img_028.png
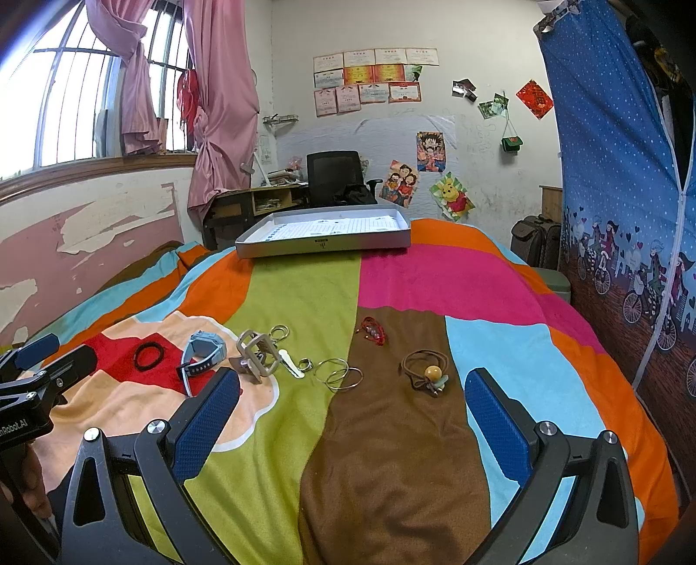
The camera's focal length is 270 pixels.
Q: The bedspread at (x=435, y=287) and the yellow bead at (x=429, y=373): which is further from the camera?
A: the bedspread
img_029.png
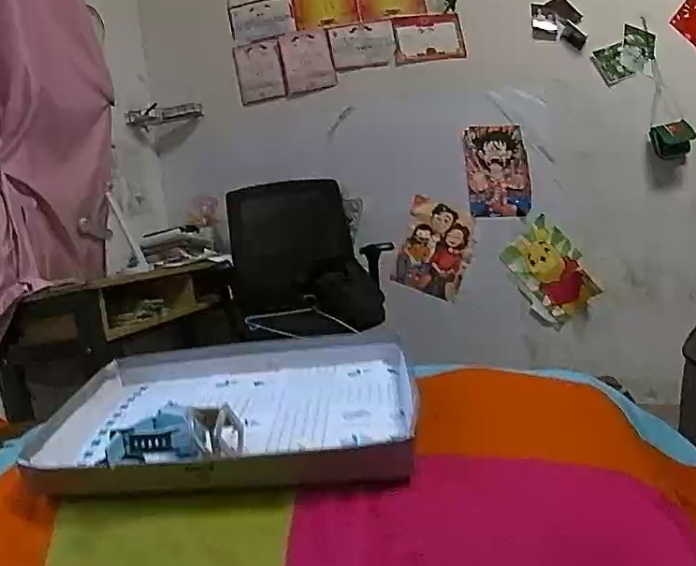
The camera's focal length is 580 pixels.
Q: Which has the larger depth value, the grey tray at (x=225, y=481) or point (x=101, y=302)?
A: point (x=101, y=302)
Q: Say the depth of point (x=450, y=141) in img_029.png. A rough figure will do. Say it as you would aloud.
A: two hundred eighteen centimetres
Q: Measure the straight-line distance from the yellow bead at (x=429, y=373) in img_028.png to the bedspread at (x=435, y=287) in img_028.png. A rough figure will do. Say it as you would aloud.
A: nineteen centimetres
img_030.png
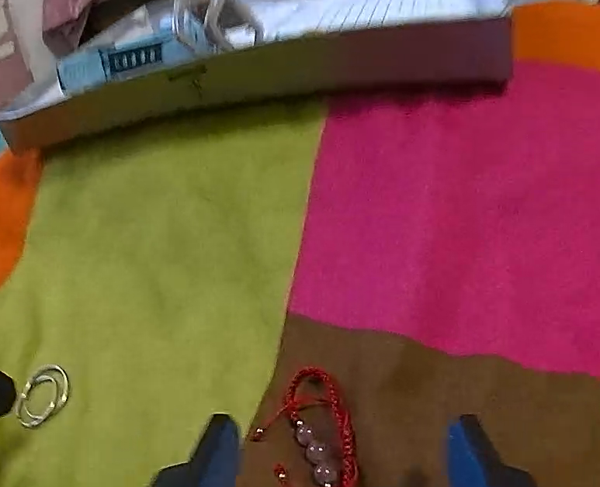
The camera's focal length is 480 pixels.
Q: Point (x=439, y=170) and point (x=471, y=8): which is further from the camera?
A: point (x=471, y=8)
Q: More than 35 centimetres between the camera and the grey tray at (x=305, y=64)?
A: no
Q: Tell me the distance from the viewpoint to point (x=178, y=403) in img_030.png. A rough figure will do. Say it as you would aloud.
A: eighteen centimetres
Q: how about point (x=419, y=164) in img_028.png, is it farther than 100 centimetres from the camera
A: yes
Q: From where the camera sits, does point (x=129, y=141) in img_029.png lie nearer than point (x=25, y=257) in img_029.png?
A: no
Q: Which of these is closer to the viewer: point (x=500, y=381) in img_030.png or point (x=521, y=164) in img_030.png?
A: point (x=500, y=381) in img_030.png
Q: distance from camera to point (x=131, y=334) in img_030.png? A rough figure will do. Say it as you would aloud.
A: twenty-one centimetres
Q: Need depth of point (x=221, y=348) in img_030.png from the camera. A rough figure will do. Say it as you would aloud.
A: nineteen centimetres
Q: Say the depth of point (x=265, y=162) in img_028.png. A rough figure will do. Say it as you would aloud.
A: two hundred centimetres
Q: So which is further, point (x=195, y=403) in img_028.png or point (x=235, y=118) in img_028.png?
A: point (x=235, y=118) in img_028.png
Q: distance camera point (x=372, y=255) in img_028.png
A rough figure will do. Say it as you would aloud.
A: forty-seven centimetres
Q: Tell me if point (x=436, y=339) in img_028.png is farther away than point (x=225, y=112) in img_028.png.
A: no
